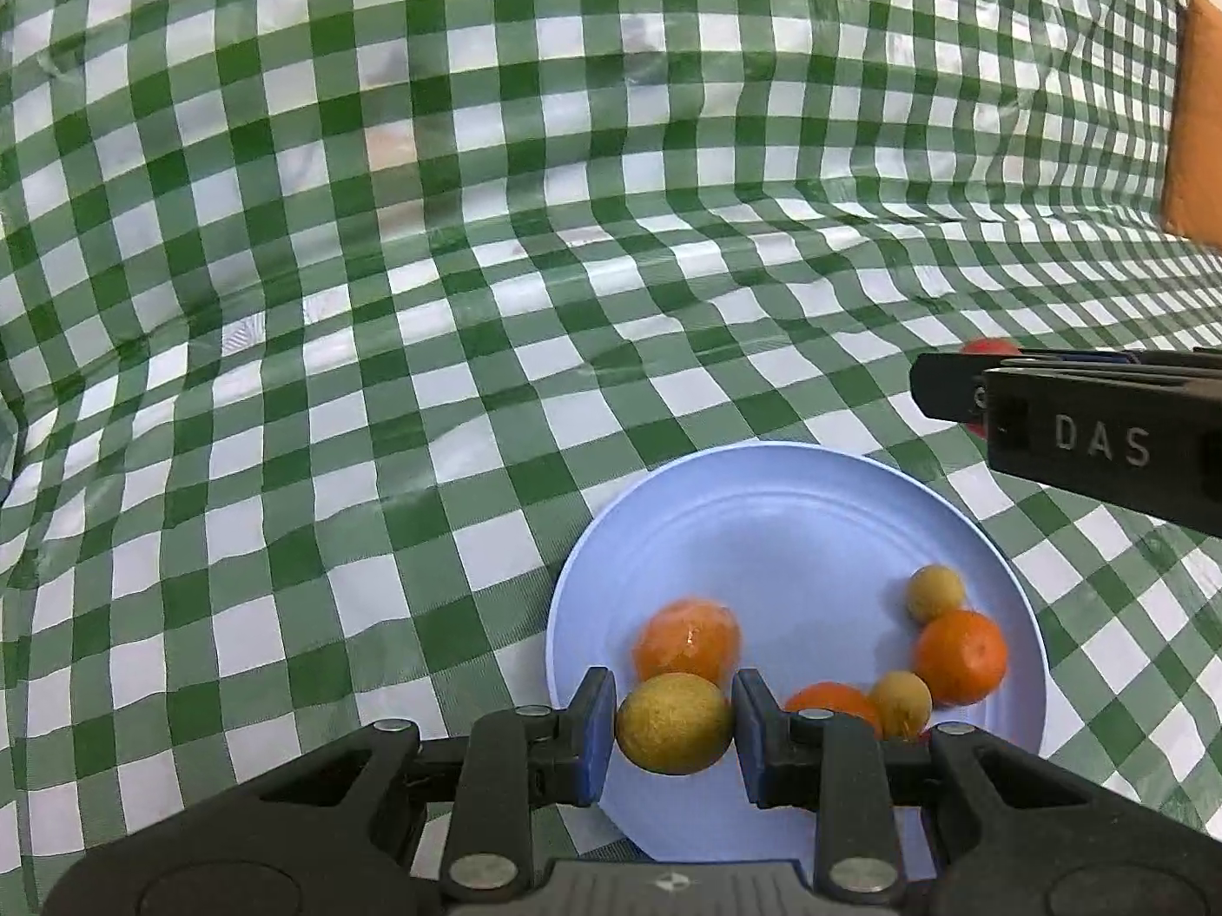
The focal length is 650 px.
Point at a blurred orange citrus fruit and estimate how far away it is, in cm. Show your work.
Location: (689, 639)
Edges: (637, 637), (741, 644)
Size in the image = √((741 − 637)² + (644 − 637)²) = 104 px
Physical size ≈ 3.6 cm
Distance from the camera = focal length × physical size / size in the image = 650 × 3.6 / 104 = 22.5 cm
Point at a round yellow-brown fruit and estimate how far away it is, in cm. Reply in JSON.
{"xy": [674, 723], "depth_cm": 12.8}
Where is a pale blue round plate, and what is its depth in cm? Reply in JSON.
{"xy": [782, 504], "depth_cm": 28.2}
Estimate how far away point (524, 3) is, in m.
0.307
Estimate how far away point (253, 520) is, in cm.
25.4
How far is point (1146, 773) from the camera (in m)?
0.217
